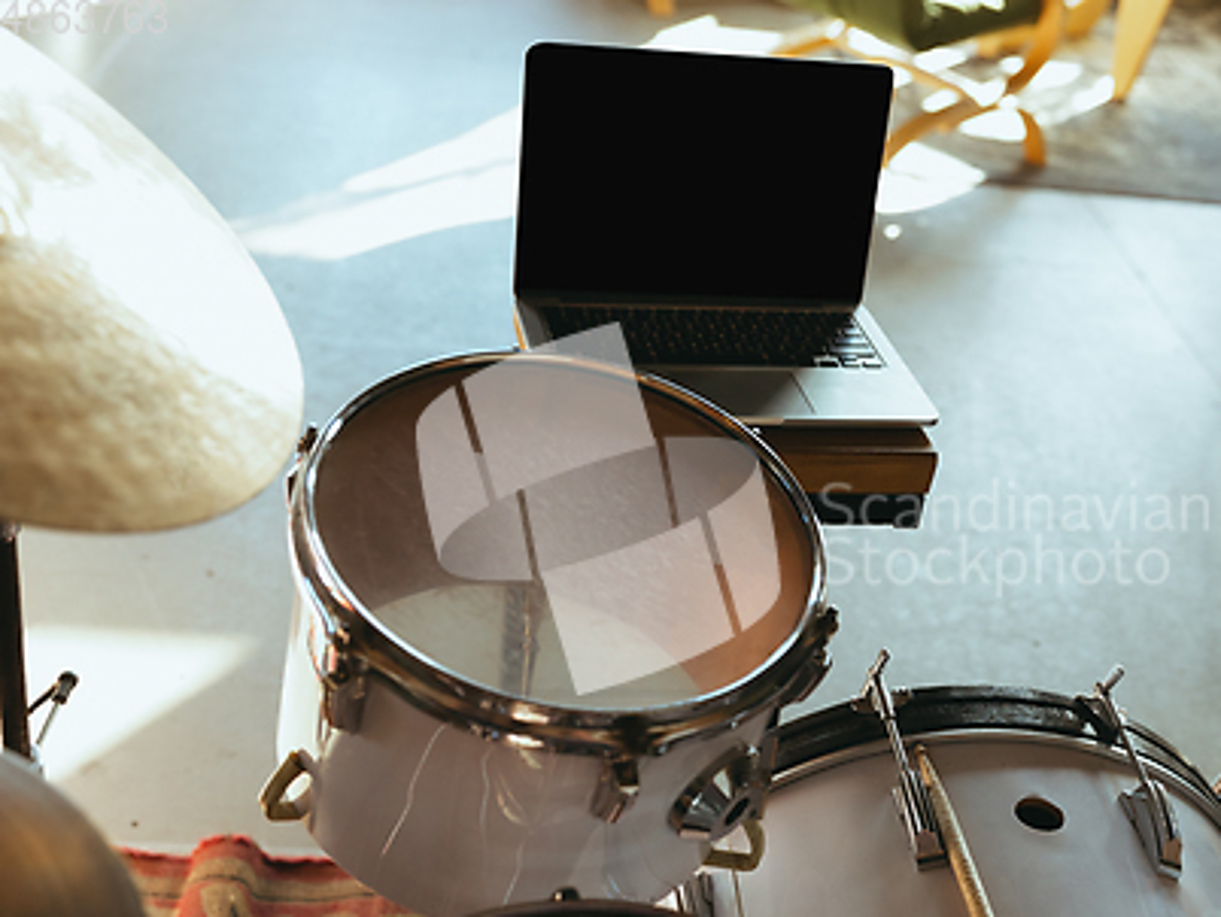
Input: Estimate the distance from the camera to the laptop keyboard. In m, please. Just the number.
Output: 1.70
Input: the drum shell seen at [502, 751] how wide
In m, please. Just the number.
Output: 0.33
Input: Give me the longest visible dimension of the laptop keyboard. In m, please. Just the number.
Output: 0.30
Input: Find the distance between the drum shell seen at [502, 751] and the camera. In m, please. Just the number.
Output: 1.08
